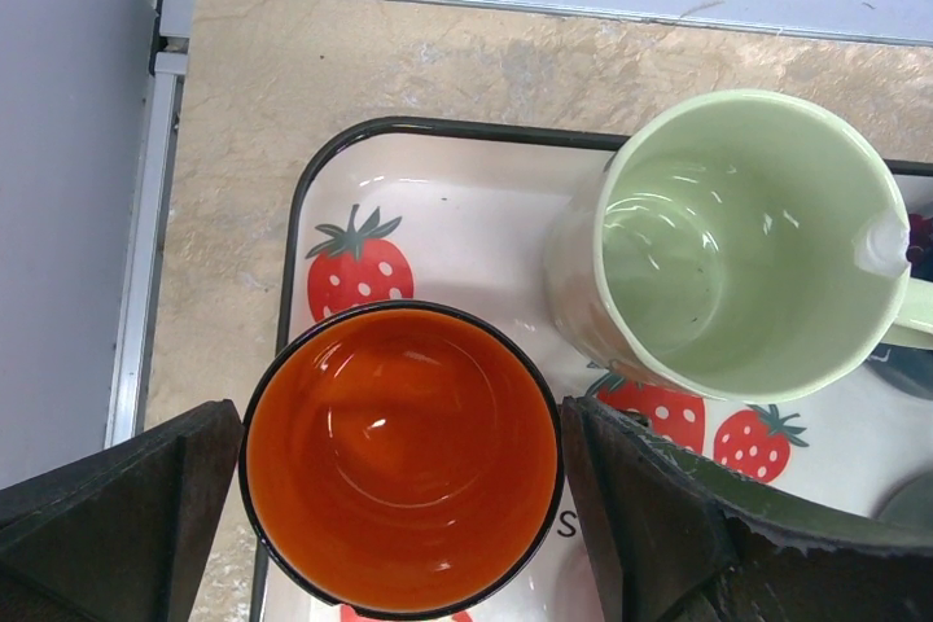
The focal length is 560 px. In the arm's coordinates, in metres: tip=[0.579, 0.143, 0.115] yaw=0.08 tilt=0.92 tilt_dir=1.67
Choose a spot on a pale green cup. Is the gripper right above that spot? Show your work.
Pale green cup: at (731, 288)
Spot straight below the gripper: (408, 402)
Gap right in the image ≈ 0.128 m
Gap up in the image ≈ 0.043 m
Image right, in the arm's axes = (cos(yaw), sin(yaw)) = (cos(0.08), sin(0.08)) = (0.997, 0.080)
Image up, in the arm's axes = (-sin(yaw), cos(yaw)) = (-0.080, 0.997)
Move = gap right × image right + gap up × image up = 0.128 × (0.997, 0.080) + 0.043 × (-0.080, 0.997) = (0.124, 0.053) m
Goal = tip + move = (0.579, 0.143) + (0.124, 0.053) = (0.703, 0.196) m
Distance to move = √(0.124² + 0.053²) = 0.135 m
Lined up (within 0.02 m)? 0.135 ≥ 0.02, so no
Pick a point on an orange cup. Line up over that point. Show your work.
Orange cup: at (399, 460)
Spot straight below the gripper: (408, 402)
Gap right in the image ≈ -0.003 m
Gap up in the image ≈ -0.019 m
Image right, in the arm's axes = (cos(yaw), sin(yaw)) = (cos(0.08), sin(0.08)) = (0.997, 0.080)
Image up, in the arm's axes = (-sin(yaw), cos(yaw)) = (-0.080, 0.997)
Move = gap right × image right + gap up × image up = -0.003 × (0.997, 0.080) + (-0.019) × (-0.080, 0.997) = (-0.001, -0.019) m
Goal = tip + move = (0.579, 0.143) + (-0.001, -0.019) = (0.578, 0.124) m
Distance to move = √((-0.001)² + (-0.019)²) = 0.019 m
Lined up to begin with (within 0.02 m)? 0.019 < 0.02, so yes
